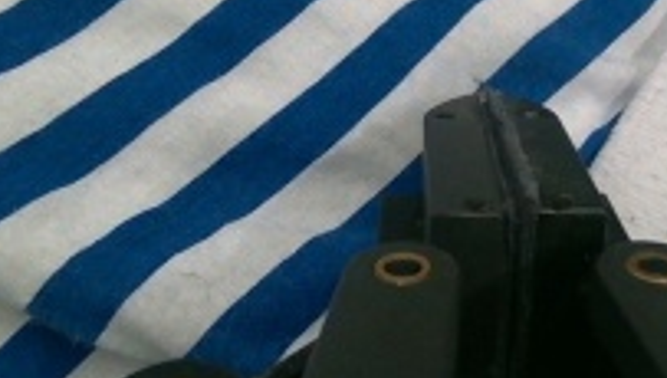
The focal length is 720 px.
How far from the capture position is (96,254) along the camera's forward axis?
99 millimetres

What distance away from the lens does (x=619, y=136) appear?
9.8 cm

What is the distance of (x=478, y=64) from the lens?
110 millimetres

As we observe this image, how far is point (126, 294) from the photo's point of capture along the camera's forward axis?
0.092 meters

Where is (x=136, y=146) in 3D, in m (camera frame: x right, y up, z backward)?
(-0.028, 0.006, -0.108)

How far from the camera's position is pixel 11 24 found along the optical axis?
4.31 inches

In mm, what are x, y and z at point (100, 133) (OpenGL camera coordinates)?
(-33, 8, -107)

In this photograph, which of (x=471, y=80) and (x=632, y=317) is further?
(x=471, y=80)

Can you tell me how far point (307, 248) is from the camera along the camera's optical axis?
9.9 centimetres

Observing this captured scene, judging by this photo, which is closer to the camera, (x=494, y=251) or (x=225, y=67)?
(x=494, y=251)

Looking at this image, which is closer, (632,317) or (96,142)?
(632,317)

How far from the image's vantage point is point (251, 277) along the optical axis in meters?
0.096

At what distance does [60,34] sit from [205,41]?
0.021 metres

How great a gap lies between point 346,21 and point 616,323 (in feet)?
0.244

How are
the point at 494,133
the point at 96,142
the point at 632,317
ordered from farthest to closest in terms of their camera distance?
the point at 96,142, the point at 494,133, the point at 632,317

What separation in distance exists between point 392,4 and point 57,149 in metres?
0.058

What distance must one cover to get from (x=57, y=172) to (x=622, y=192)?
0.257 ft

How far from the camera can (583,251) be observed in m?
0.071

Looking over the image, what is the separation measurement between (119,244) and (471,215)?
5.2 centimetres

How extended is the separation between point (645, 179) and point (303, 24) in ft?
0.195

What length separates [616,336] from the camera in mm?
61

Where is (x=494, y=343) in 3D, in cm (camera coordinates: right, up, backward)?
(1.7, -1.6, -7.5)

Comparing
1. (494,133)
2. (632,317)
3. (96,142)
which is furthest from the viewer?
(96,142)
